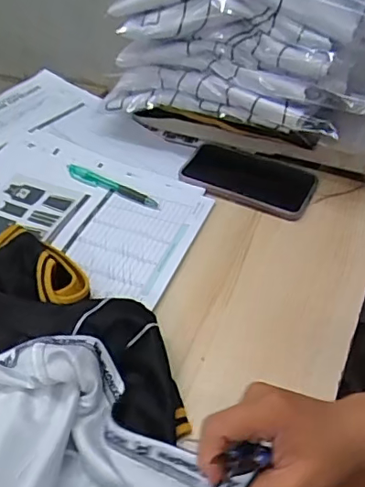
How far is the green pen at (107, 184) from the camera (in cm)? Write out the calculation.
Edges: (67, 169), (158, 205)
Real size across the view: about 12.3 cm
Apparent size = sqrt((158 - 67)^2 + (205 - 169)^2) = 98 px
Focal length: about 520 px
Distance = focal length * real size / apparent size = 520 * 12.3 / 98 = 65.3 cm
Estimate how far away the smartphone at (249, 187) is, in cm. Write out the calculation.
Edges: (188, 160), (311, 200)
Real size across the view: about 16.7 cm
Apparent size = sqrt((311 - 188)^2 + (200 - 160)^2) = 129 px
Distance = focal length * real size / apparent size = 520 * 16.7 / 129 = 67.3 cm
